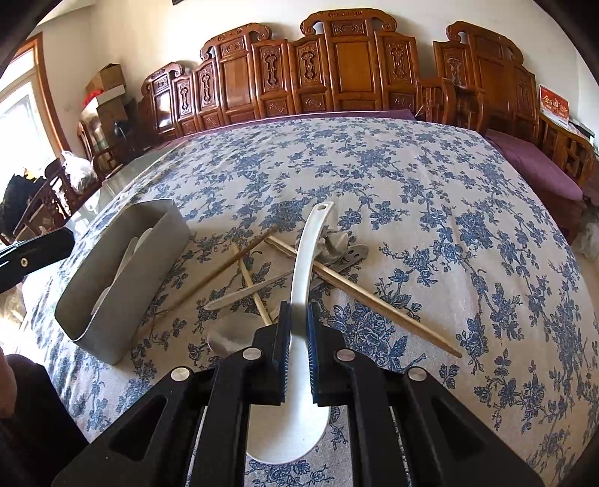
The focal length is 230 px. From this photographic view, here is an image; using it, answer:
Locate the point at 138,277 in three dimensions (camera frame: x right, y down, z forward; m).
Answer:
(-0.161, 0.024, 0.191)

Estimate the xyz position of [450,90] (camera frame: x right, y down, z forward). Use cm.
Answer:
(44.9, -47.8, 43.8)

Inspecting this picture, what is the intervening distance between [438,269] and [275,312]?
0.149m

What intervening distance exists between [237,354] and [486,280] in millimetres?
215

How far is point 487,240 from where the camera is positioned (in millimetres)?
190

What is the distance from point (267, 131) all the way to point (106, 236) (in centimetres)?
46.8

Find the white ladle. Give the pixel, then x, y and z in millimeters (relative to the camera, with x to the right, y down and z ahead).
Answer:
(305,262), at (4, 6, 131)

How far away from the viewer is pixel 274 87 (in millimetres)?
1061

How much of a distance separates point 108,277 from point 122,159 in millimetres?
1748

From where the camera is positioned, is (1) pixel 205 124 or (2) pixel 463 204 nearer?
(2) pixel 463 204

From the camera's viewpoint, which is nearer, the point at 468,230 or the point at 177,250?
the point at 468,230

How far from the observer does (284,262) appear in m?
0.219

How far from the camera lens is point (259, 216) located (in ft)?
0.913

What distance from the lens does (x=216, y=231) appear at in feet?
0.900

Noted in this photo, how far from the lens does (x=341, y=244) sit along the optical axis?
203 mm

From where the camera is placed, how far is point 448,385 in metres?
0.114

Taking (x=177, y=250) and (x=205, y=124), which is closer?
(x=177, y=250)

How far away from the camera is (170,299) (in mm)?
210
